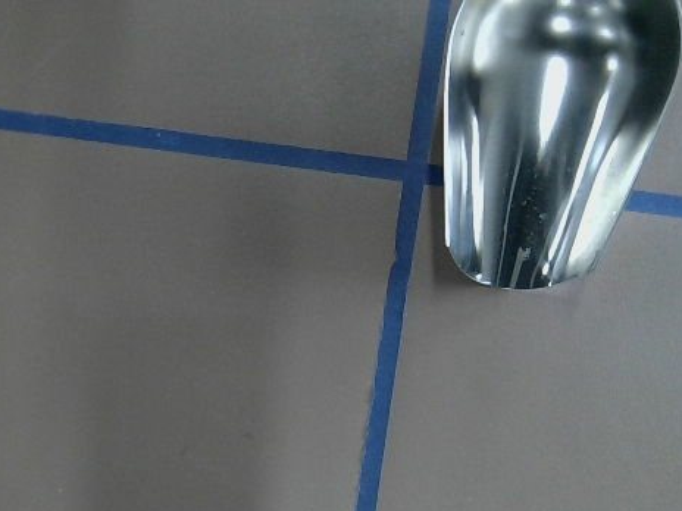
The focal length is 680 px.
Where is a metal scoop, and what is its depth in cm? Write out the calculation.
Pixel: (556, 162)
Edge pixels: (446, 144), (648, 144)
Span in the image = 648 - 446 = 202 px
True span ≈ 8.6 cm
Depth = focal length × true span / span in the image = 680 × 8.6 / 202 = 29.0 cm
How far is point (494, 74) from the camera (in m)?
0.301
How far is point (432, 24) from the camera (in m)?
0.325
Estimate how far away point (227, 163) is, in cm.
33.1
